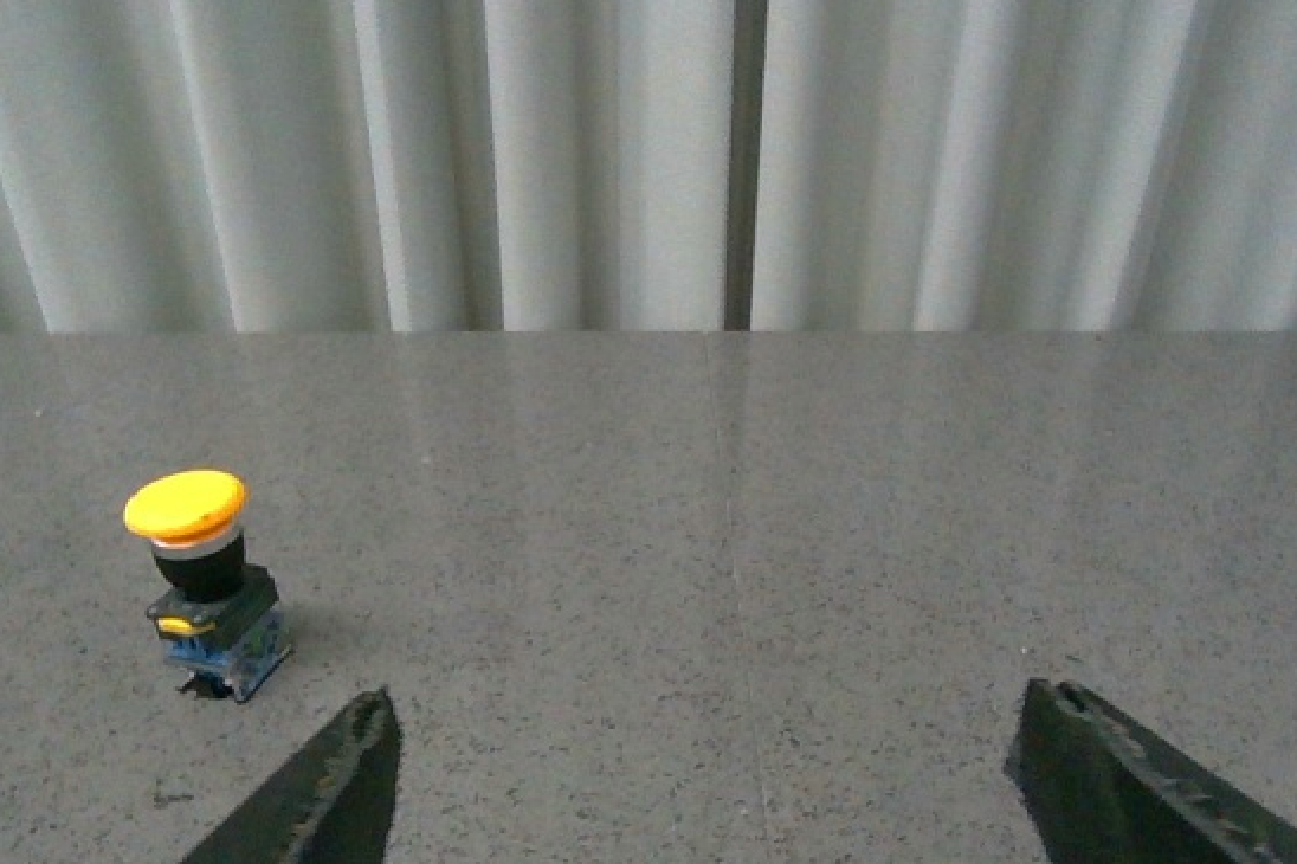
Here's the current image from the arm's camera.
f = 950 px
1. Determine whether the yellow cap near (x=192, y=505) is narrower than 0.02 metres. Return a boolean.
false
